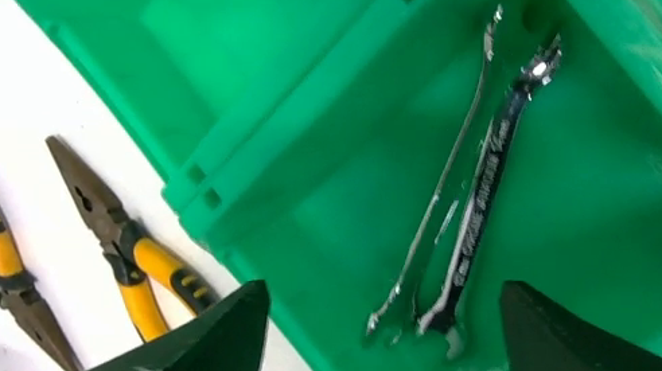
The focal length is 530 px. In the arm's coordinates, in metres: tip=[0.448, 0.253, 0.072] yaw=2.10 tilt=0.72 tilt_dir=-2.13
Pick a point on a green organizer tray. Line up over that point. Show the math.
Green organizer tray: pixel (654, 206)
Spot straight below the gripper: (455, 229)
Error right in the picture ≈ 0.072 m
Error up in the picture ≈ 0.015 m
Picture right, in the arm's axes = (cos(yaw), sin(yaw)) = (cos(2.10), sin(2.10)) = (-0.505, 0.863)
Picture up, in the arm's axes = (-sin(yaw), cos(yaw)) = (-0.863, -0.505)
Move = error right * picture right + error up * picture up = 0.072 * (-0.505, 0.863) + 0.015 * (-0.863, -0.505) = (-0.049, 0.055) m
Goal = tip + move = (0.448, 0.253) + (-0.049, 0.055) = (0.399, 0.308) m
Distance to move = sqrt((-0.049)^2 + 0.055^2) = 0.074 m
Lined up before the move (within 0.02 m)? 0.074 >= 0.02, so no
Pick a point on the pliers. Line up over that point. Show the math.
Pliers: pixel (133, 256)
Spot straight below the gripper: (455, 229)
Error right in the picture ≈ -0.171 m
Error up in the picture ≈ -0.026 m
Picture right, in the arm's axes = (cos(yaw), sin(yaw)) = (cos(2.10), sin(2.10)) = (-0.505, 0.863)
Picture up, in the arm's axes = (-sin(yaw), cos(yaw)) = (-0.863, -0.505)
Move = error right * picture right + error up * picture up = -0.171 * (-0.505, 0.863) + (-0.026) * (-0.863, -0.505) = (0.109, -0.134) m
Goal = tip + move = (0.448, 0.253) + (0.109, -0.134) = (0.557, 0.119) m
Distance to move = sqrt(0.109^2 + (-0.134)^2) = 0.173 m
Lined up before the move (within 0.02 m)? 0.173 >= 0.02, so no
